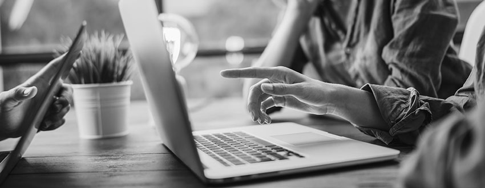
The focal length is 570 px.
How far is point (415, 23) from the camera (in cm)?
92.7
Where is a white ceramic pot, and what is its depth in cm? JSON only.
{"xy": [102, 109], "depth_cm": 94.4}
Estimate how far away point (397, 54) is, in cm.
94.6
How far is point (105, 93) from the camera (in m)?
0.944
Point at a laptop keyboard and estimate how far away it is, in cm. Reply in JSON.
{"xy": [241, 148], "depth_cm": 73.6}
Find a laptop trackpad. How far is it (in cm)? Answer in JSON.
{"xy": [303, 138], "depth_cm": 79.3}
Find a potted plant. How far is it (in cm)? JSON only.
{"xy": [101, 86], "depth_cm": 94.1}
